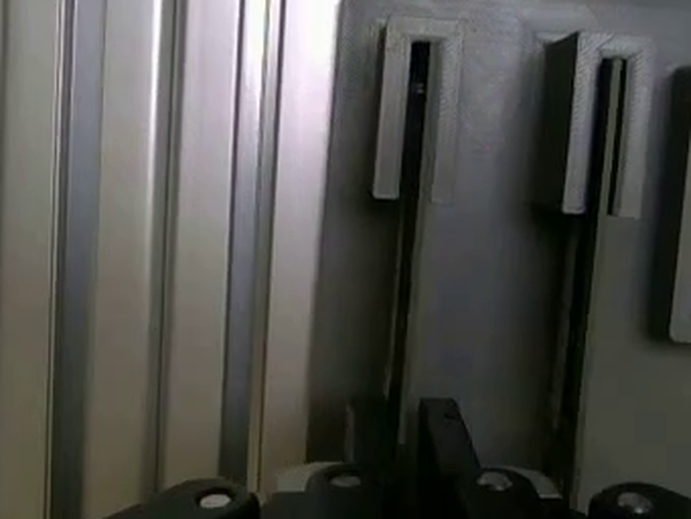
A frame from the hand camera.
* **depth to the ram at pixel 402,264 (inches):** 7
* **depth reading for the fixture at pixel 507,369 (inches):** 7
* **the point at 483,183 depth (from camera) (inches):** 7
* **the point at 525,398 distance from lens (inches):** 7
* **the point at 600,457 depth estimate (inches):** 7
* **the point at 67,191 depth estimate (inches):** 7
